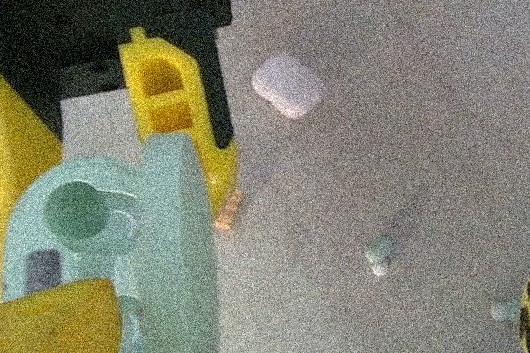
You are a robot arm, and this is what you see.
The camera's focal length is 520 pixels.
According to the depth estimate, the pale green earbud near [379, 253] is 14.9 inches from the camera.
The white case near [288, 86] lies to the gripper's left.
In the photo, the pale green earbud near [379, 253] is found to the right of the gripper.
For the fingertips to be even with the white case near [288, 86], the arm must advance 13.0 inches.
